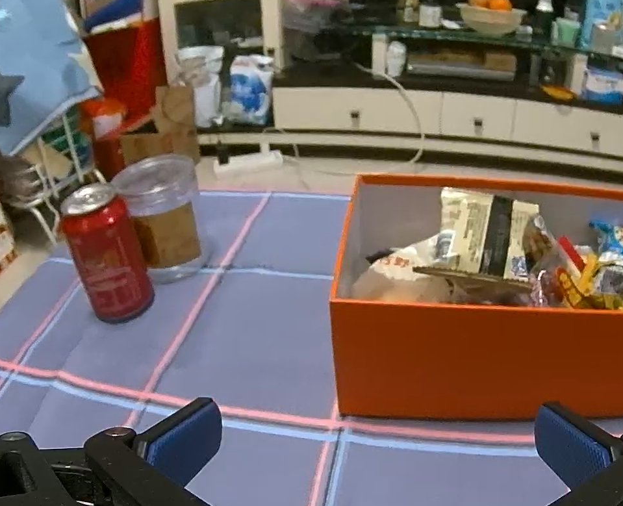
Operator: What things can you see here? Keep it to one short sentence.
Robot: I can see a red can, a clear jar, an orange box of packets, a checked cloth, white drawers and a gripper.
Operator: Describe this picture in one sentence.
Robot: A black gripper with blue pads reaches over a checked cloth holding a red can, a clear plastic jar and an orange box of wrapped items, with a cluttered room behind.
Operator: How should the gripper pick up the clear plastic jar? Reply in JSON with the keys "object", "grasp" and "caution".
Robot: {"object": "clear plastic jar", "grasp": "close the jaws gently around the sides of the jar", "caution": "avoid squeezing hard or knocking over the can beside it"}
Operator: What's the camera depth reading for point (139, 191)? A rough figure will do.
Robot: approx. 43 cm
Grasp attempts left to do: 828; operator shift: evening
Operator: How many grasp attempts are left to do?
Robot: There are 828 grasp attempts left to do.
